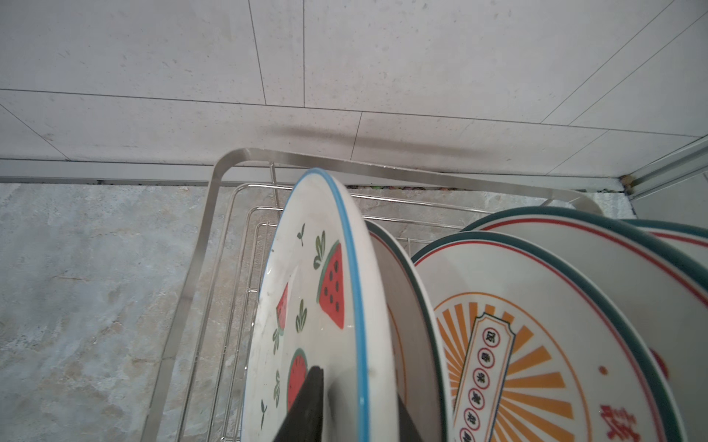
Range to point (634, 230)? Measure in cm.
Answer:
Its depth is about 10.6 cm.
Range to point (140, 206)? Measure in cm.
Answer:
Its depth is about 26.7 cm.
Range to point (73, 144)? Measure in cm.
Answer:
Its depth is about 27.2 cm.
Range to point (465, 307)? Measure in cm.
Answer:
Its depth is about 17.9 cm.
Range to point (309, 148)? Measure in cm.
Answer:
Its depth is about 30.6 cm.
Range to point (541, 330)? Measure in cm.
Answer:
Its depth is about 13.5 cm.
